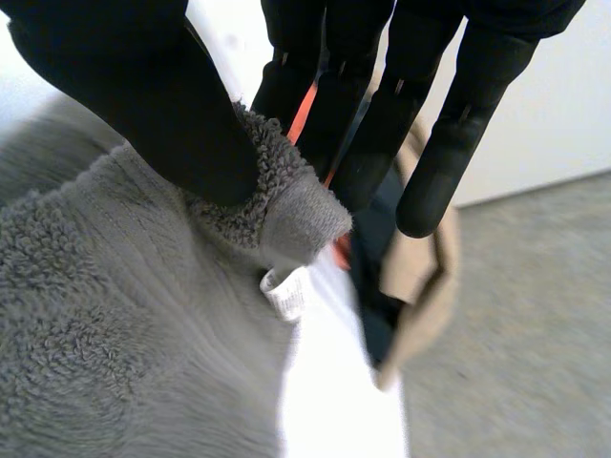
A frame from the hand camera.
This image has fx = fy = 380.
> Which is closer: the surface at <578, 422>, the surface at <574, 222>?
surface at <578, 422>
> What's the range from the camera to the surface at <562, 307>, in m?
0.610
> At what distance from the camera does the surface at <480, 193> appear, in m?
0.798
> Estimate how far from the lens the surface at <566, 149> is. [m]
0.701
> Of the surface at <387, 322> and the surface at <519, 387>, which sits deeper in the scene?
surface at <519, 387>
> The surface at <566, 149> to the surface at <387, 322>, how far, in m?
0.532
